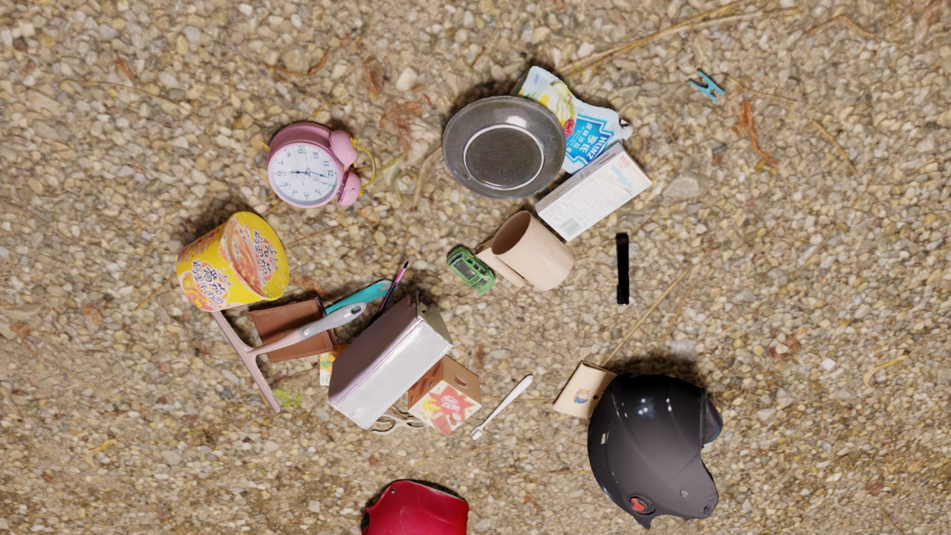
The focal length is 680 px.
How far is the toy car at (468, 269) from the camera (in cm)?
109.2
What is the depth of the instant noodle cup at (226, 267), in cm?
101.3
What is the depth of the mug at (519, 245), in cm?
106.3
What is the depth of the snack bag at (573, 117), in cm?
97.2
